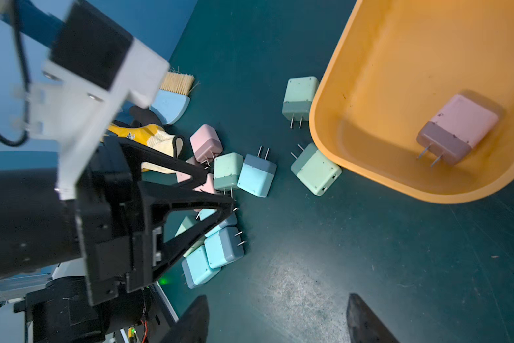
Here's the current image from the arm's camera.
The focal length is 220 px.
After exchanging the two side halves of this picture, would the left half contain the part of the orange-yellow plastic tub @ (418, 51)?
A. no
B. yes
B
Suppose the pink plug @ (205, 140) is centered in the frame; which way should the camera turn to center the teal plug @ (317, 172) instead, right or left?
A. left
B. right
B
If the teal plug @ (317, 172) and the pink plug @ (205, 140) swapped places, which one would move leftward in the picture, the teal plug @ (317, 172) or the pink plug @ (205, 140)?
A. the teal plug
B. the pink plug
A
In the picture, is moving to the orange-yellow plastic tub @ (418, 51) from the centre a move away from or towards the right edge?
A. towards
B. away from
A
